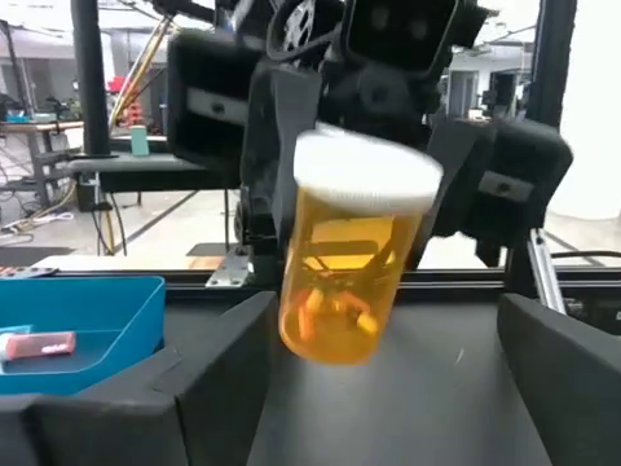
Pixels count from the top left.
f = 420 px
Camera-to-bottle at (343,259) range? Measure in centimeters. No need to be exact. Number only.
12
